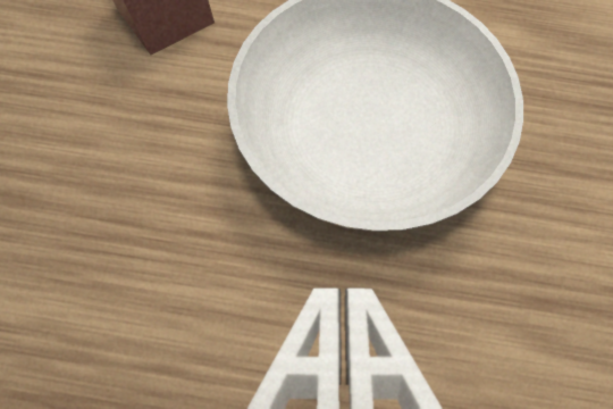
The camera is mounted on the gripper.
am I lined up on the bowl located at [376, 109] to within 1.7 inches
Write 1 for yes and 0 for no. 1
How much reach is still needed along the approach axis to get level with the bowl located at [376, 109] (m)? 0.121 metres
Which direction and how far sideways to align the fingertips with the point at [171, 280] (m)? left 0.063 metres
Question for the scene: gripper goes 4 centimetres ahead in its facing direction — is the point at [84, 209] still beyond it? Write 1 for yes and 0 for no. 1
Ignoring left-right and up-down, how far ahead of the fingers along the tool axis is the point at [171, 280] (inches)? 2.3 inches
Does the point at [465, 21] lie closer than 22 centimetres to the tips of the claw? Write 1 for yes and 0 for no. 1
